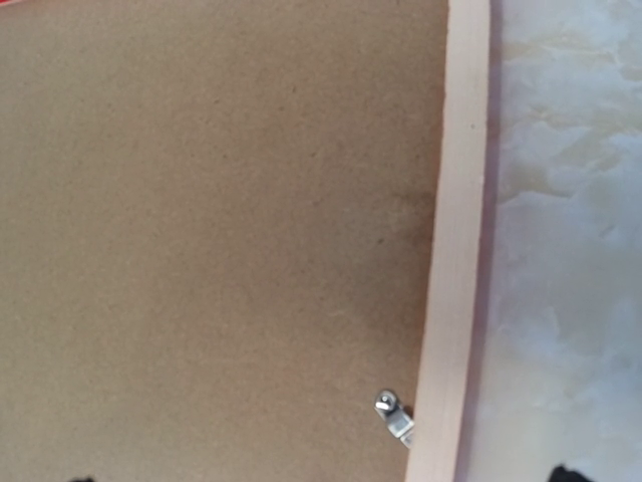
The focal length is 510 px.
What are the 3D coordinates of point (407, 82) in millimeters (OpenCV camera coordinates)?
(36, -61, 192)

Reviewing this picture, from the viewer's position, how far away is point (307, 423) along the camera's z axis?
0.599ft

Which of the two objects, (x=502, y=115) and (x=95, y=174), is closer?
(x=502, y=115)

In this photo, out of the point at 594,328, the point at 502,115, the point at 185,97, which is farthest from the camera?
the point at 185,97

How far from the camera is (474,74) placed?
0.19 meters

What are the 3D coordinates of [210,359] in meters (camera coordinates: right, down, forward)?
(-0.042, 0.047, 0.198)

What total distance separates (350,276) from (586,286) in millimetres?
85

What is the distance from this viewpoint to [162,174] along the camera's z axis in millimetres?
218

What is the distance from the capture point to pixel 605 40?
0.18m

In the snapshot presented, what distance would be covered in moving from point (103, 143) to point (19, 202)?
0.194 ft

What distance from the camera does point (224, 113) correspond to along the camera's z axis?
0.21 meters

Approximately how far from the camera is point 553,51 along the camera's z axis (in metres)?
0.18

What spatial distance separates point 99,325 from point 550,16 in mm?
232

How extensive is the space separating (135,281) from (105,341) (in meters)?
0.03

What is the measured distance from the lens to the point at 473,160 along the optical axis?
18.3cm

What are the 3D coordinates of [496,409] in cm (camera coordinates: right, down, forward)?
(6.4, 5.9, 17.0)

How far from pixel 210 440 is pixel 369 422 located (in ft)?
0.21

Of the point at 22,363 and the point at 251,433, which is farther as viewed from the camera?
the point at 22,363

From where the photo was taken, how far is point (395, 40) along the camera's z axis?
0.20m

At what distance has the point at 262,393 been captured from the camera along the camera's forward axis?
19.0 centimetres

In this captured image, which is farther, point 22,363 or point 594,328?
point 22,363

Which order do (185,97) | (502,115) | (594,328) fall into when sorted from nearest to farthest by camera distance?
(594,328) → (502,115) → (185,97)

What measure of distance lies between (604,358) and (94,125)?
24.2 cm
